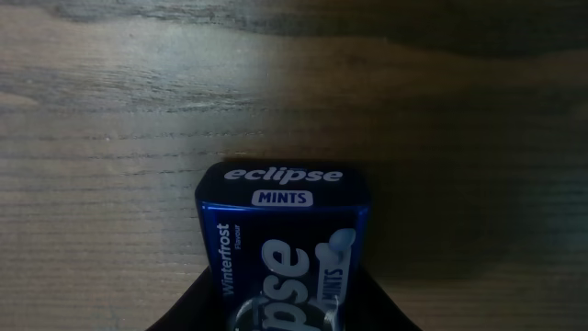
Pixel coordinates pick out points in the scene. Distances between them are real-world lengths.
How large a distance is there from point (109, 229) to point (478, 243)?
117mm

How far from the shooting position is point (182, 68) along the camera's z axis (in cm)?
7.2

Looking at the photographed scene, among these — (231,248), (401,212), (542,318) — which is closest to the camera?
(231,248)

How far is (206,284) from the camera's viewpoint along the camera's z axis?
0.071m

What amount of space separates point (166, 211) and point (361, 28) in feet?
0.241

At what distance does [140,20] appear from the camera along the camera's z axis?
68mm

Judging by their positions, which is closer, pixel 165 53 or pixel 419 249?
pixel 165 53

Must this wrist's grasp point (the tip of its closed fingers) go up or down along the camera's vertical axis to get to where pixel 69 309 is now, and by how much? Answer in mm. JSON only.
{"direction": "down", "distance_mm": 22}

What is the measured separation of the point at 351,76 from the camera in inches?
2.87

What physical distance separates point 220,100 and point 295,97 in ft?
0.062

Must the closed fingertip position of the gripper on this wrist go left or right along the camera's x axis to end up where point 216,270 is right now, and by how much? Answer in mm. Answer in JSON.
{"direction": "left", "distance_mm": 18}

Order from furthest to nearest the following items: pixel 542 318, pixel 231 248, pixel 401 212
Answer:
pixel 542 318 > pixel 401 212 > pixel 231 248

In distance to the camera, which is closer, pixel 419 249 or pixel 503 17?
pixel 503 17

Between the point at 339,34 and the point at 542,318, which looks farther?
the point at 542,318

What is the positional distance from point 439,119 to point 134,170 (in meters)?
0.084

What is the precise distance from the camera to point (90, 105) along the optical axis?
76mm

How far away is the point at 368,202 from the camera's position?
66 mm

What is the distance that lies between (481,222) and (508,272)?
0.025m

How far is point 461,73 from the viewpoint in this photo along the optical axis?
73mm

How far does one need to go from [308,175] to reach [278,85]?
2.3 cm

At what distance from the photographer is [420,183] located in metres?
0.087

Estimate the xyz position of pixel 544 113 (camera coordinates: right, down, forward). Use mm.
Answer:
(65, -14, 77)

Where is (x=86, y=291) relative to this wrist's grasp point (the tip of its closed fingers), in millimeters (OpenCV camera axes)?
(-74, 14, 7)

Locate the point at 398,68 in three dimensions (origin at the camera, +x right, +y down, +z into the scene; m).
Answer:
(0.025, -0.024, 0.072)

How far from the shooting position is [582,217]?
0.300ft

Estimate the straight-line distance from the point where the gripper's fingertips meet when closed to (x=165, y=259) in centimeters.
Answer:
4.2

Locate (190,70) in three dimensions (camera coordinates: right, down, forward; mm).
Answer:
(-25, -24, 73)
